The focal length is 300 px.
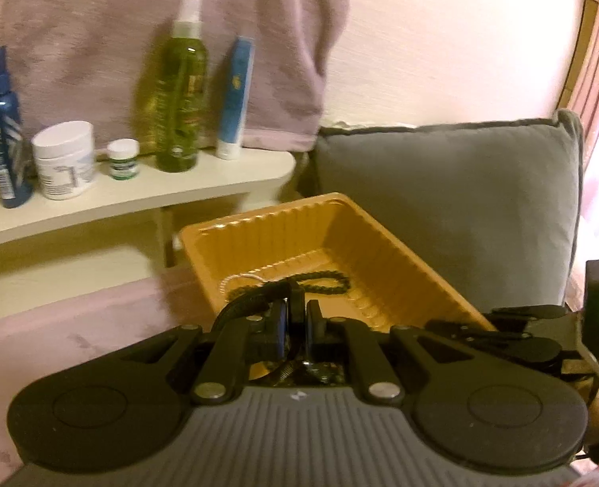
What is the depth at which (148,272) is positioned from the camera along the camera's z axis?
0.294 meters

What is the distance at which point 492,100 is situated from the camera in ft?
2.304

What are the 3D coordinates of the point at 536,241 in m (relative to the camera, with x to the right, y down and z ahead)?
(0.262, 0.000, 0.252)

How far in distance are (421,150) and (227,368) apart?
32.1cm

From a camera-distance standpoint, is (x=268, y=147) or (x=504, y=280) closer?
(x=504, y=280)

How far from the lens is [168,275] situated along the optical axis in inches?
11.45

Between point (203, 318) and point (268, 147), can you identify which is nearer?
point (203, 318)

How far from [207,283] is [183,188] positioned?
0.314ft

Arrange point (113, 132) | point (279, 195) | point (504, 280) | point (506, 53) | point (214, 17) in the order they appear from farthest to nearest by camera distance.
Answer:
point (506, 53), point (279, 195), point (504, 280), point (113, 132), point (214, 17)

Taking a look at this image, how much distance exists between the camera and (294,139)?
1.225 ft

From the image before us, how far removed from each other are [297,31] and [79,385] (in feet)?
1.162

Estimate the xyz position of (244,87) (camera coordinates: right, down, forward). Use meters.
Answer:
(-0.054, -0.154, 0.264)

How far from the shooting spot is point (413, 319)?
0.943 ft

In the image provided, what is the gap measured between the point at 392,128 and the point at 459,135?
0.090 metres

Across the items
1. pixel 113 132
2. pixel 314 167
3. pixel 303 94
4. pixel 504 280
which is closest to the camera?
pixel 113 132

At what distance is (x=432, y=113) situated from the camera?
23.19 inches

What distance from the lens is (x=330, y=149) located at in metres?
0.388

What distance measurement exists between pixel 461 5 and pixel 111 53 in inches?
25.48

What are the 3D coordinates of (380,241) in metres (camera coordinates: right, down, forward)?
(0.089, -0.002, 0.319)

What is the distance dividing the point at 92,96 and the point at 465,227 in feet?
1.324

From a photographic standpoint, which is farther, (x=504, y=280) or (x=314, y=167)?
(x=314, y=167)

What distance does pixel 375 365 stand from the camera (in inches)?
2.80

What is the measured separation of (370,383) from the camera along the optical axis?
6.2 cm
